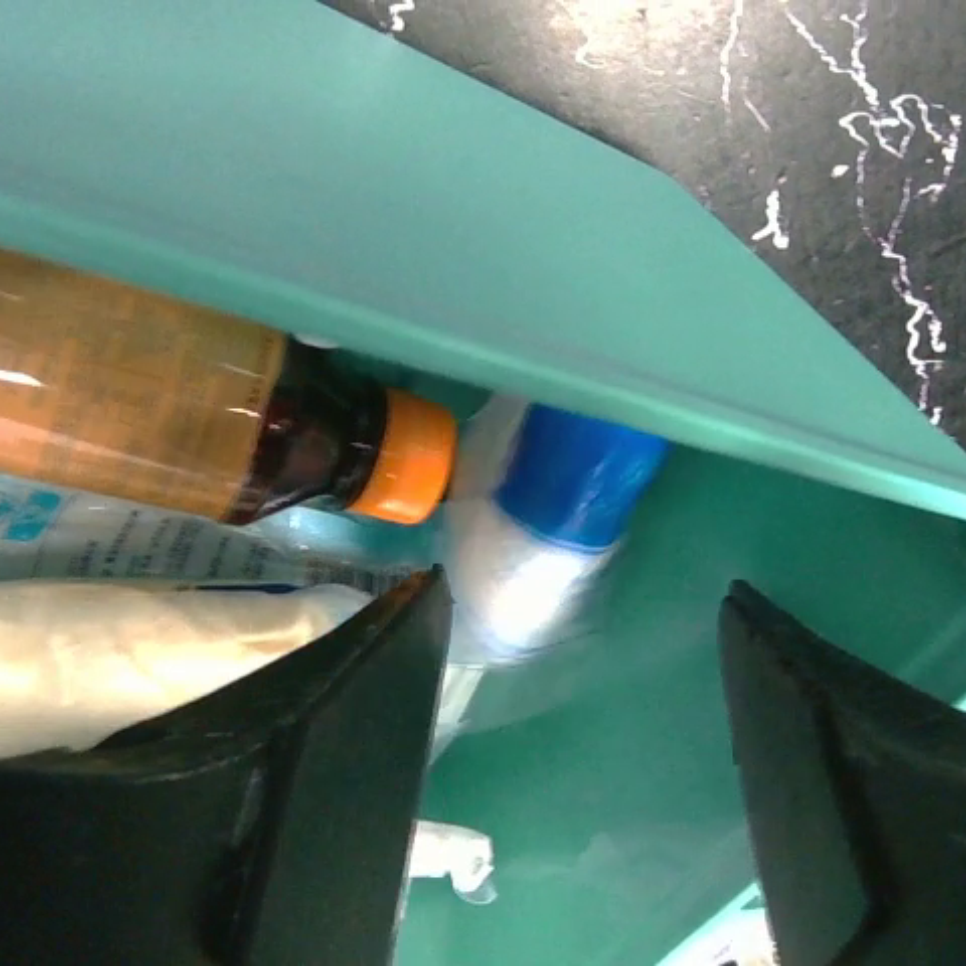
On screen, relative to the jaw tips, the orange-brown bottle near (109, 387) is higher.
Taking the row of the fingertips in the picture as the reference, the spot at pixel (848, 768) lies below it.
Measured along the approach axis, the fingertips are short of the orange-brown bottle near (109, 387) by 0.5 in.
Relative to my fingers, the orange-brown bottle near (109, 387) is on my left.
